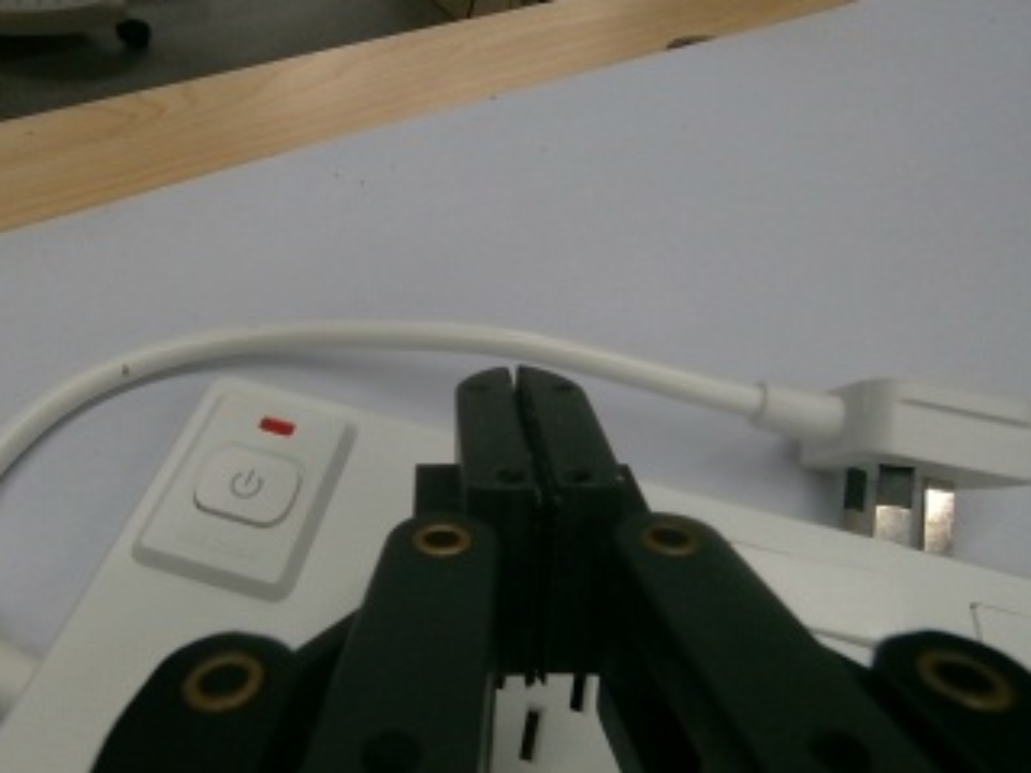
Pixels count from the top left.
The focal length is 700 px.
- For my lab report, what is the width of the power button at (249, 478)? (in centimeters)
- 1.8 centimeters
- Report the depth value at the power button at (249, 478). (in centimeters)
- 12.8 centimeters
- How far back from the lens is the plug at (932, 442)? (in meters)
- 0.138 meters
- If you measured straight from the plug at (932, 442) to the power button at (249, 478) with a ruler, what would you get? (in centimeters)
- 13.3 centimeters
